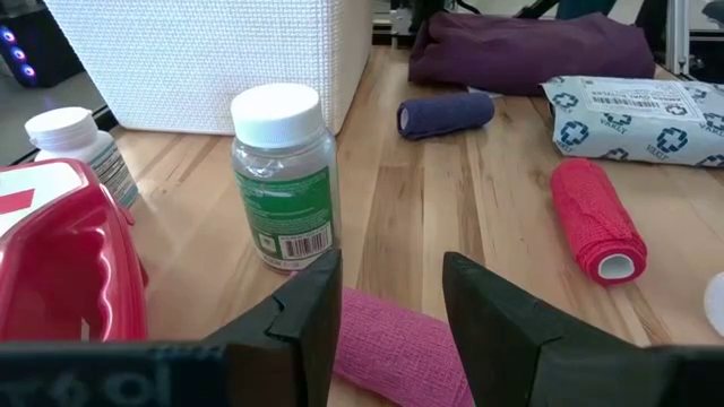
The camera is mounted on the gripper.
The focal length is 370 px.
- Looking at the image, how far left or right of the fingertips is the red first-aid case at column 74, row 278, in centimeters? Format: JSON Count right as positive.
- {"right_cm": -15.7}
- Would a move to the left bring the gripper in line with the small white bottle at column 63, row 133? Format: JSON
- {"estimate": true}
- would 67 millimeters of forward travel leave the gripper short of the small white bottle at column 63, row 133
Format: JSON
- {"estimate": true}
